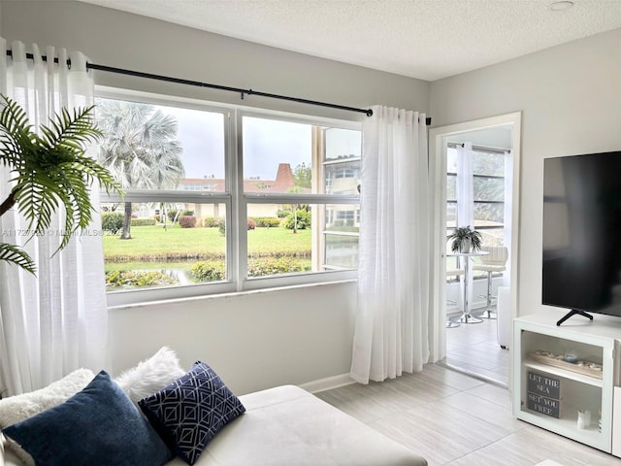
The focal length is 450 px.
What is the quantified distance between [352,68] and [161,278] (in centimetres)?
223

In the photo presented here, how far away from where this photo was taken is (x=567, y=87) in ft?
10.3

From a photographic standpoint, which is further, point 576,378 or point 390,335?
point 390,335

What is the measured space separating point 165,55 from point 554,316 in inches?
124

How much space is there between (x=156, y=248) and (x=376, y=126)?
1961 mm

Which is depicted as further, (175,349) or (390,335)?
(390,335)

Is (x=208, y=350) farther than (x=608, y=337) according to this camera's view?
Yes

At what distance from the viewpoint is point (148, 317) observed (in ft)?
9.34

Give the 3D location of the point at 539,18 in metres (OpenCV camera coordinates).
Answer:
(1.40, -1.31, 2.75)

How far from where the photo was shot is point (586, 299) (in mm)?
2846

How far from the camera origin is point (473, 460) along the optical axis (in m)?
2.56

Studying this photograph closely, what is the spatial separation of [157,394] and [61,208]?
1201mm

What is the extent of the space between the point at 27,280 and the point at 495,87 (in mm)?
3538

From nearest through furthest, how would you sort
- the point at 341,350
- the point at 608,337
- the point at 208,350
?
1. the point at 608,337
2. the point at 208,350
3. the point at 341,350

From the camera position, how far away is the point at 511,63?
11.5ft

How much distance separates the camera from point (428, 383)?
3717 millimetres

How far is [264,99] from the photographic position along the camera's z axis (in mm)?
3232

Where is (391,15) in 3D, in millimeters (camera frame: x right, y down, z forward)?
(488, -1311, 2699)

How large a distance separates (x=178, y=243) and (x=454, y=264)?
453 centimetres

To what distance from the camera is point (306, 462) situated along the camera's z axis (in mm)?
1723

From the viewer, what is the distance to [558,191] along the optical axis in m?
2.99

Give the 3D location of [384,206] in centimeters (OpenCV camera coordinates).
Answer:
(61, -22, 368)

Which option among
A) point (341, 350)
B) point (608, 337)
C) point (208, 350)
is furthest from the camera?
point (341, 350)
